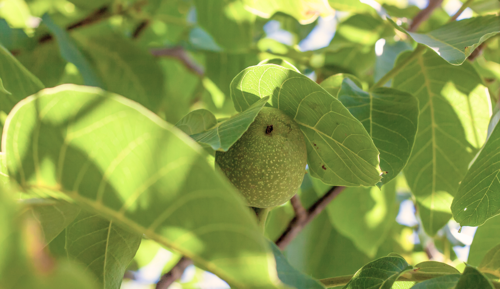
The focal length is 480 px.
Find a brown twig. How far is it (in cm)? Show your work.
Position in the image: (308, 216)
Edge pixels: (276, 244), (342, 186)
Apparent size = √((342 - 276)² + (244 - 186)²) = 88 px
Actual size ≈ 5.6 cm
Depth = focal length × actual size / apparent size = 480 × 5.6 / 88 = 30.5 cm
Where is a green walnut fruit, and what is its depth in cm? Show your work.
Position in the image: (266, 160)
Edge pixels: (251, 206), (282, 111)
Apparent size = √((282 - 251)² + (206 - 111)²) = 100 px
Actual size ≈ 4.1 cm
Depth = focal length × actual size / apparent size = 480 × 4.1 / 100 = 19.7 cm
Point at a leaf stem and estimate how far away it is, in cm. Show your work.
Position in the image: (399, 66)
Edge pixels: (370, 90), (425, 46)
Apparent size = √((425 - 370)² + (90 - 46)²) = 70 px
Actual size ≈ 4.0 cm
Depth = focal length × actual size / apparent size = 480 × 4.0 / 70 = 27.4 cm
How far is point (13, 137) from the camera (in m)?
0.160
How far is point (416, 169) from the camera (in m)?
0.283
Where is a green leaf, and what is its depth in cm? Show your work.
Position in the image: (436, 134)
Edge pixels: (433, 51), (436, 232)
Apparent size = √((436 - 433)² + (232 - 51)²) = 181 px
Actual size ≈ 10.6 cm
Depth = focal length × actual size / apparent size = 480 × 10.6 / 181 = 28.1 cm
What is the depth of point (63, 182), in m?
0.155
